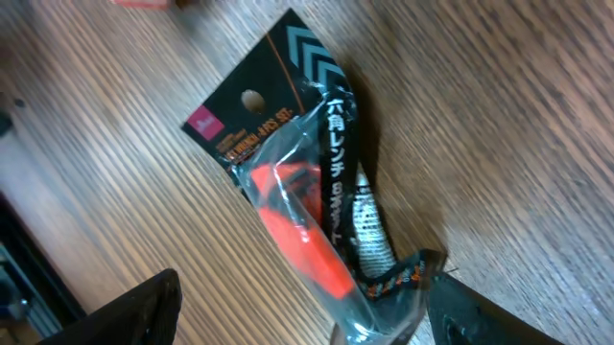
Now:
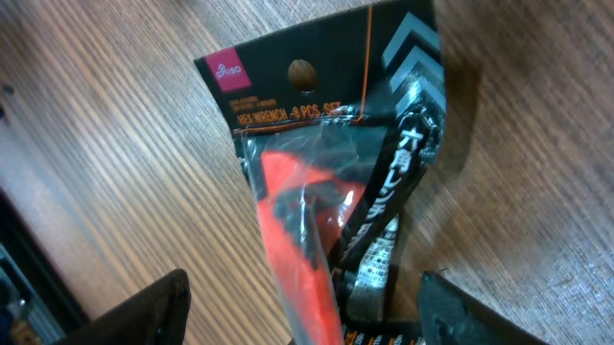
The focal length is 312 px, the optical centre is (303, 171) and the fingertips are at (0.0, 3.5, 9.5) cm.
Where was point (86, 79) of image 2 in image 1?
[99, 97]
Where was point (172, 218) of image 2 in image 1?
[175, 221]
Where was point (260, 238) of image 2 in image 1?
[256, 235]
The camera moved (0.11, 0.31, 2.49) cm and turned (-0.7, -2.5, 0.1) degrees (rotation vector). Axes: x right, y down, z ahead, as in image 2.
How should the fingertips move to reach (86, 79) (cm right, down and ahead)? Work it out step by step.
In image 1: (99, 97)
Lens distortion: small
Without the rotation = (99, 97) rotated by (0.7, 2.5, -0.1) degrees = (117, 95)
Shift in x = 117 - 86 = 31 px
Pixels from centre = 117 - 303 = -186 px
Depth = (focal length × move right - pixels from centre × move ahead) / shift = (312 × 0.11 - (-186) × 2.49) / 31 = (34.32 - (-463.14)) / 31 = 497.46 / 31 = 16.0 cm
Right of the camera ≈ -11.3 cm
Down from the camera ≈ -4.8 cm
Offset = (right, down, depth) - fingertips = (-11.3, -4.8, 16.0) - (0.0, 3.5, 9.5) = (-11.3, -8.3, 6.5) cm
Between the fingers? no
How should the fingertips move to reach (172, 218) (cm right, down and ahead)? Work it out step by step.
In image 1: (175, 221)
Lens distortion: small
Without the rotation = (175, 221) rotated by (0.7, 2.5, -0.1) degrees = (191, 217)
Shift in x = 191 - 172 = 19 px
Pixels from centre = 191 - 303 = -112 px
Depth = (focal length × move right - pixels from centre × move ahead) / shift = (312 × 0.11 - (-112) × 2.49) / 19 = (34.32 - (-278.88)) / 19 = 313.2 / 19 = 16.5 cm
Right of the camera = (x - centre x) × depth / focal length = (172 - 303) × 16.5 / 312 = -6.9 cm
Down from the camera = (y - centre y) × depth / focal length = (218 - 171) × 16.5 / 312 = 2.5 cm
Offset = (right, down, depth) - fingertips = (-6.9, 2.5, 16.5) - (0.0, 3.5, 9.5) = (-6.9, -1.0, 7.0) cm
Between the fingers? no
